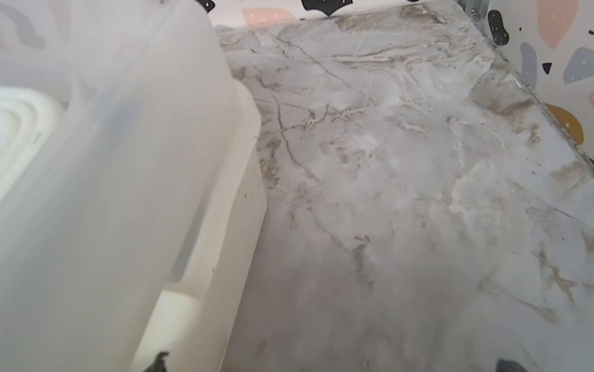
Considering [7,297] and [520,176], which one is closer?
[7,297]

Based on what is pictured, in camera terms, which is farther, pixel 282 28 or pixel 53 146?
pixel 282 28

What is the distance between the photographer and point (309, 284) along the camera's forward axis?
0.205 m

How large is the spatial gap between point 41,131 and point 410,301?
17.4 cm

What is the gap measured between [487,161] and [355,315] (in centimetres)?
14.2

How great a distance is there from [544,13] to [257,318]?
0.356m

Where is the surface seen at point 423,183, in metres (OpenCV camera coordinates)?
(0.088, -0.002, 0.237)

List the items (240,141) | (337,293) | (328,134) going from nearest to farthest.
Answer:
(240,141), (337,293), (328,134)

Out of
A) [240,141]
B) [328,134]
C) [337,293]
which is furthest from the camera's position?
[328,134]

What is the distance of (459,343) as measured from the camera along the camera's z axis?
17.5 cm

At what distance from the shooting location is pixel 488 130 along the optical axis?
0.850 feet

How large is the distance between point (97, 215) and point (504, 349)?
0.607ft

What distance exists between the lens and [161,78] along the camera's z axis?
0.128m

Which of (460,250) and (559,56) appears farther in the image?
(559,56)

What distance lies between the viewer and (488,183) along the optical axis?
0.230m

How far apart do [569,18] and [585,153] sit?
0.112 metres

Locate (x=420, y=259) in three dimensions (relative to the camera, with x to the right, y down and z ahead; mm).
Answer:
(74, 40, 205)

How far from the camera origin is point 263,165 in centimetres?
26.4

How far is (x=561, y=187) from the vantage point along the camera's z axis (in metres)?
0.221

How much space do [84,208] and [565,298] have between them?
0.222 m

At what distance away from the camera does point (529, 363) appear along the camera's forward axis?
0.165 m

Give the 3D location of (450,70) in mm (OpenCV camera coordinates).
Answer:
(139, -97, 306)

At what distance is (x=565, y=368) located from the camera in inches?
6.33
